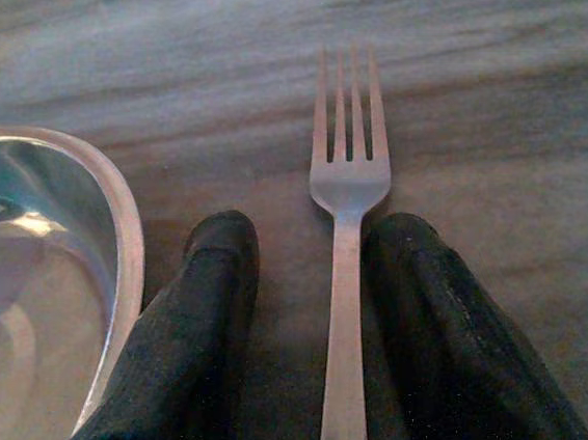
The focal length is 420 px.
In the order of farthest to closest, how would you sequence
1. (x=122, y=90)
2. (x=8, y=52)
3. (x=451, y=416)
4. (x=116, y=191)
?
(x=8, y=52) > (x=122, y=90) > (x=116, y=191) > (x=451, y=416)

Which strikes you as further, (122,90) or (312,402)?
(122,90)

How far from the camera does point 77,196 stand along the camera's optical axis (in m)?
0.108

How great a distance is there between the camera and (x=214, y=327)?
6.3cm

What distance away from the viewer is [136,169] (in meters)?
0.135

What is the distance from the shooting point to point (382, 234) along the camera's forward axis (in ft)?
0.326

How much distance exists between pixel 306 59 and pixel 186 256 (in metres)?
0.100

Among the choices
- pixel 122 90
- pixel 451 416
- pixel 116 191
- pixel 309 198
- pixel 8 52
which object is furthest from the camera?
pixel 8 52

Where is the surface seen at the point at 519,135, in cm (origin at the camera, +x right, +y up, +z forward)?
(6.3, 2.4, 11.7)

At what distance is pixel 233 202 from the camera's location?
0.390 feet

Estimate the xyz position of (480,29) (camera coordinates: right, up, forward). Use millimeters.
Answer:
(67, 69, 150)

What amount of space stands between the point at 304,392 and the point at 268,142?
7.7cm

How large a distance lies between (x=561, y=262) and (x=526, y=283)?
11mm

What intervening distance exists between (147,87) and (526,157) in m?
0.138

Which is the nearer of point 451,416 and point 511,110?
point 451,416

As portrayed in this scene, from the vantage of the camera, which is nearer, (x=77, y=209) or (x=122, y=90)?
(x=77, y=209)

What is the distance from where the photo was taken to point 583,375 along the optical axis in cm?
7.6

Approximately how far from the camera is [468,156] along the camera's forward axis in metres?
0.115

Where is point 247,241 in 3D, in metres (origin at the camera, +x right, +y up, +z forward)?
(-0.011, -0.005, 0.098)

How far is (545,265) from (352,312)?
0.043m

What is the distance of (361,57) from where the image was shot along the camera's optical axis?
15.1cm

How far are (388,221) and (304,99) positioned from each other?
0.060 metres

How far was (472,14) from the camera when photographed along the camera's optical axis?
0.157 metres
